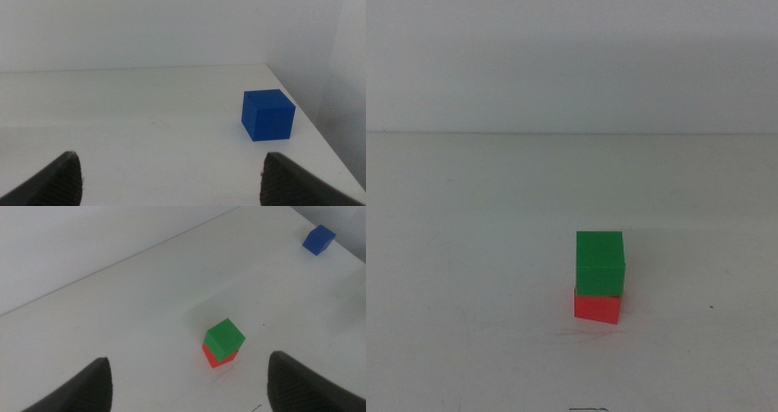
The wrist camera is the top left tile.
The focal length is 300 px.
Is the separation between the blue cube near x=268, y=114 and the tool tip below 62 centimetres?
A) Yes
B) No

A)

